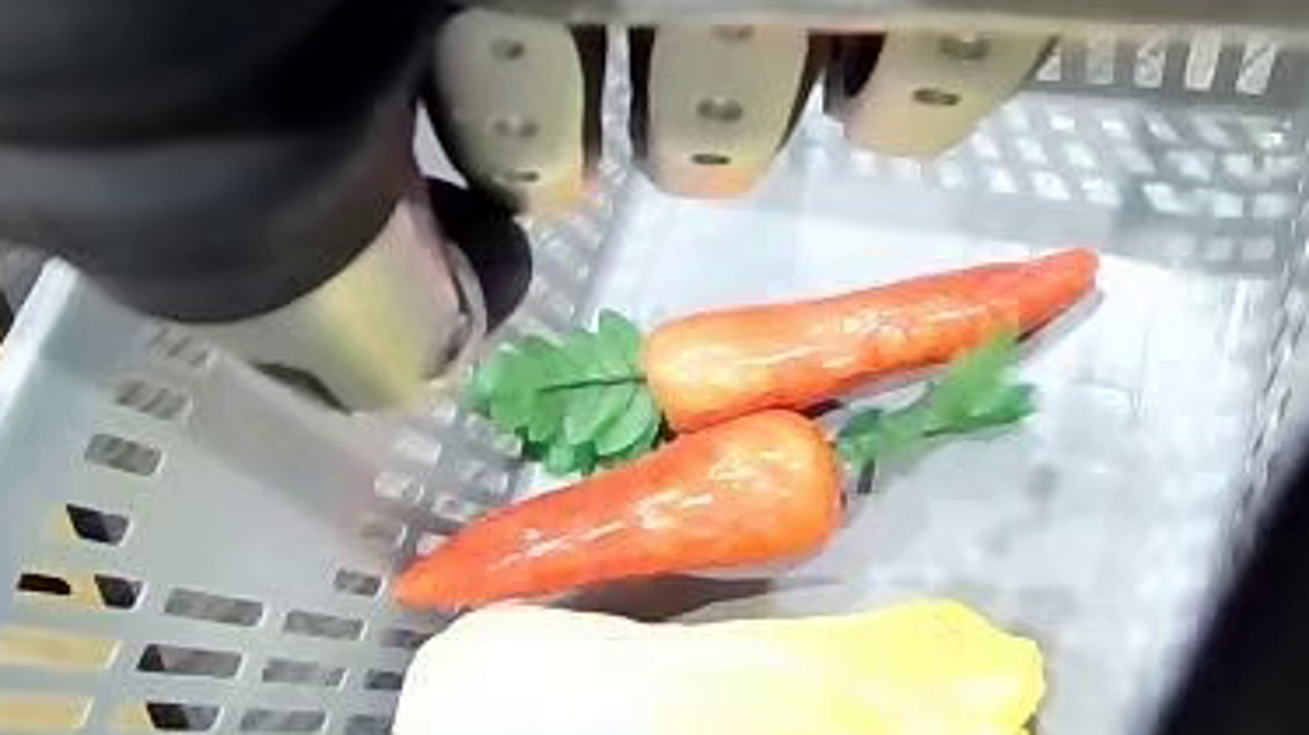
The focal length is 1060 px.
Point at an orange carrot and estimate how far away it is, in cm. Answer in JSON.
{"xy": [719, 365], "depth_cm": 31.4}
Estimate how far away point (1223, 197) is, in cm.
27.2
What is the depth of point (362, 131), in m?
0.073
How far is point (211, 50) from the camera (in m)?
0.062
